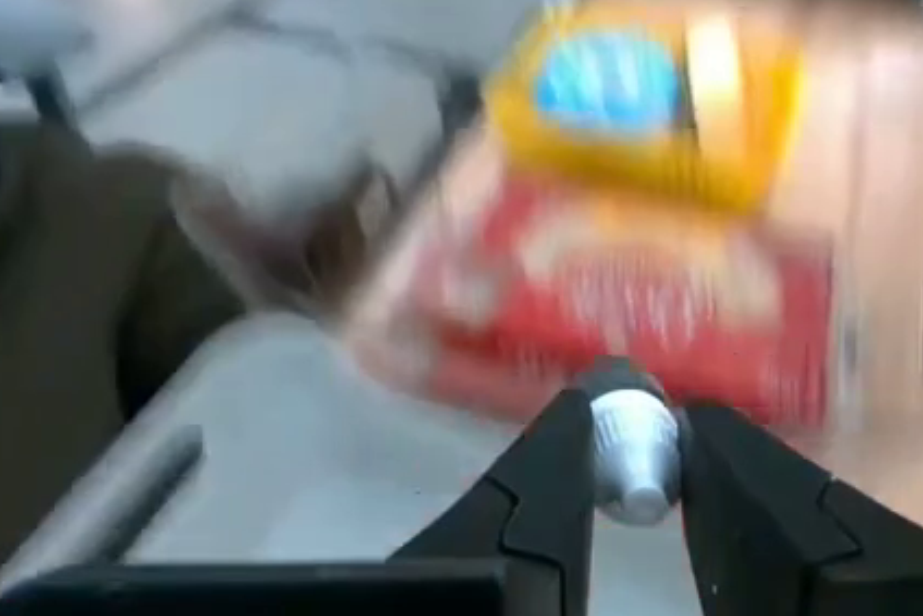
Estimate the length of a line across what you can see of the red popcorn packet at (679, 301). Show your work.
Actual size ≈ 17.1 cm
Endpoints: (410, 289), (830, 309)
Size in the image = sqrt((830 - 410)^2 + (309 - 289)^2) = 420 px
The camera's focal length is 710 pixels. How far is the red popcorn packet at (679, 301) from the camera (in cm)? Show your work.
Distance from the camera = focal length * actual size / size in the image = 710 * 17.1 / 420 = 28.9 cm
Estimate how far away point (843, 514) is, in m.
0.07
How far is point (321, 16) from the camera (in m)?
2.19
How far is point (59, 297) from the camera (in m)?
0.55
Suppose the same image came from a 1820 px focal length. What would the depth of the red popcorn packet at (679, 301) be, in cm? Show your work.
Distance from the camera = focal length * actual size / size in the image = 1820 * 17.1 / 420 = 74.1 cm
